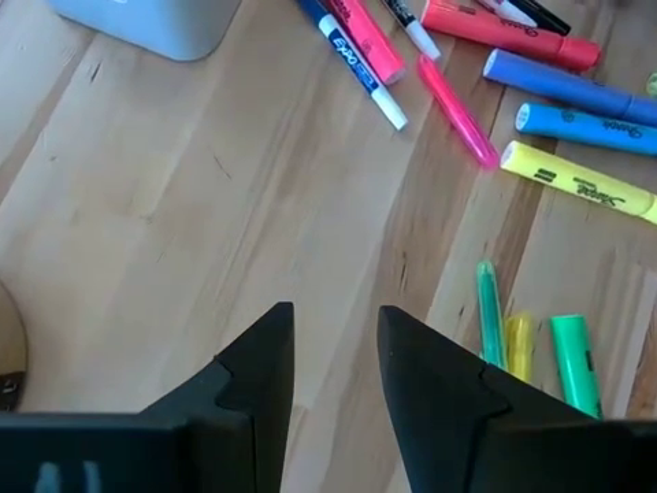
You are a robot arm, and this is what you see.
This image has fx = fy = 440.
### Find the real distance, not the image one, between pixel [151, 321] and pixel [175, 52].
16.8 centimeters

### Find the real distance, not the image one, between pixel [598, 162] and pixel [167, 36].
28.6 centimeters

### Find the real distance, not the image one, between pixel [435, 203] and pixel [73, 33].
26.2 centimeters

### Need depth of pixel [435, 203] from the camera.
28.6 centimeters

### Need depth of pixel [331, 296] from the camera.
26.9 centimeters

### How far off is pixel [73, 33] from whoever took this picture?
28.2 centimeters

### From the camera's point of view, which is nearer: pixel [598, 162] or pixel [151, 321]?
pixel [151, 321]

